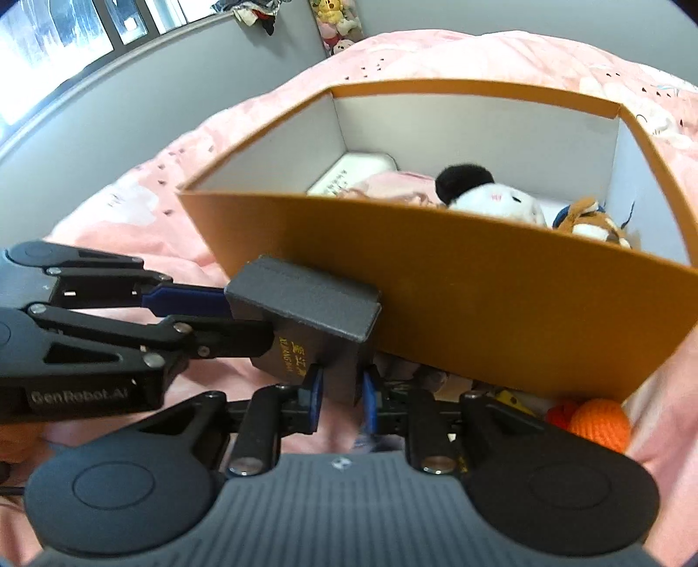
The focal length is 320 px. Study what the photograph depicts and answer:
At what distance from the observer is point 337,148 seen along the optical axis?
343 millimetres

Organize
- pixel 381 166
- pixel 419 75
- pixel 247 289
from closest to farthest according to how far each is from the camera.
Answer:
pixel 247 289
pixel 381 166
pixel 419 75

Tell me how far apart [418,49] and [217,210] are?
2.917 ft

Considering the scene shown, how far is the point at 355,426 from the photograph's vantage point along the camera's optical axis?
0.190 meters

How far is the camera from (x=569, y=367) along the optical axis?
132mm

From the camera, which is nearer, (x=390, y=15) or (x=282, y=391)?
(x=282, y=391)

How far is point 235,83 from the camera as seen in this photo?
1.362 meters

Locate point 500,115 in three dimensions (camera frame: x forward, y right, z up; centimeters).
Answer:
(24.1, 14.3, 16.2)

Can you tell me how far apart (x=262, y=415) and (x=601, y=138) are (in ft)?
1.058

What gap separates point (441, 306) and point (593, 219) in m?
0.124

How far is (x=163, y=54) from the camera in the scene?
1006 mm

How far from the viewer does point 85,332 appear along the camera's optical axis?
0.084 metres

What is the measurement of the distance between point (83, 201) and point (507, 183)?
1440mm

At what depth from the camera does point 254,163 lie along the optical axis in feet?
0.820

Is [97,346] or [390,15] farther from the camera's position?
[390,15]

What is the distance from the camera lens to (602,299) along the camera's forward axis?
0.095 m

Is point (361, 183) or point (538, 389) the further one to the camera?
point (361, 183)

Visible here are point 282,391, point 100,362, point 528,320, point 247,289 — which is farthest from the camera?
point 247,289

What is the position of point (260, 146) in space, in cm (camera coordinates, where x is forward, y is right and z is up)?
(25.0, -7.0, 12.4)

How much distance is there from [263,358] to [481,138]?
0.271m

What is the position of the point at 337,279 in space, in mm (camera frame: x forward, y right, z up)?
(160, -3, 7)

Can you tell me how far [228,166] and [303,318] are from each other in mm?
159

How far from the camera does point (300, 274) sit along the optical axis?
0.163 m
